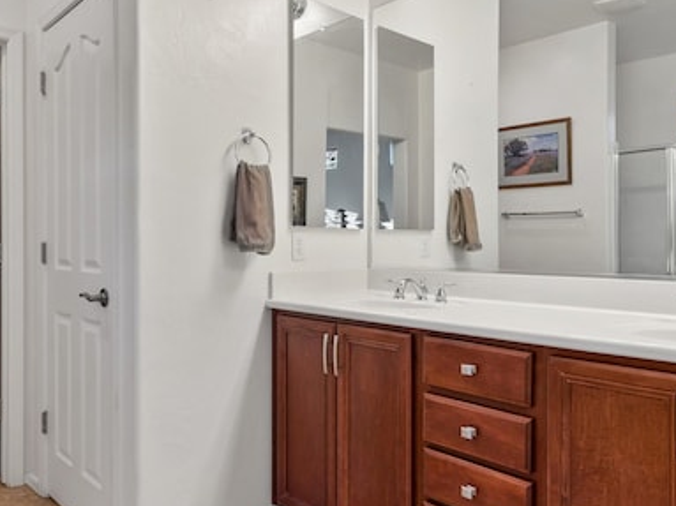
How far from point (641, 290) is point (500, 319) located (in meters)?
0.49

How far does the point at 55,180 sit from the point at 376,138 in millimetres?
1369

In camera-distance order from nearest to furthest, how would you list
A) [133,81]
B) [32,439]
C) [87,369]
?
[133,81] → [87,369] → [32,439]

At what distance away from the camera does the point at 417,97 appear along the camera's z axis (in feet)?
8.16

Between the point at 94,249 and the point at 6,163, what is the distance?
33.3 inches

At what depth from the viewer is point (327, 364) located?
6.41ft

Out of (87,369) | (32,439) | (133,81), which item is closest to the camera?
(133,81)

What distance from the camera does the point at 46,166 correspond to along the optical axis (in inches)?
97.1

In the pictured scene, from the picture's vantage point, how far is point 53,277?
2.42 meters

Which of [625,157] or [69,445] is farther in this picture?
[69,445]

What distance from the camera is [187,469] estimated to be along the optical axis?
196 cm

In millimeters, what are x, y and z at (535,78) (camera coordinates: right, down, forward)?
(699, -619, 2074)

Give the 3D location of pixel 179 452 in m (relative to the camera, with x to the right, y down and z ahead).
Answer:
(-0.53, 0.67, 1.94)

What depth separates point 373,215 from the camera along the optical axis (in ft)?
8.49

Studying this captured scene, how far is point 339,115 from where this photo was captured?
2.48 m

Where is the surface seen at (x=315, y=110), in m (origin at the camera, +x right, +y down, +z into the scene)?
(-0.09, -0.58, 2.38)

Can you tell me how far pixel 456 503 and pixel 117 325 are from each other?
1182 millimetres

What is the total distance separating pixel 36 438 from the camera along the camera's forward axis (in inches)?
101

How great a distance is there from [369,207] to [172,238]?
979mm

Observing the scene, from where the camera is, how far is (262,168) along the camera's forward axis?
208 cm

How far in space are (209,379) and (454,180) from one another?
123cm

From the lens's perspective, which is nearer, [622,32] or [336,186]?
[622,32]

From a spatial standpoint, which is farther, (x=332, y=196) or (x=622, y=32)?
(x=332, y=196)
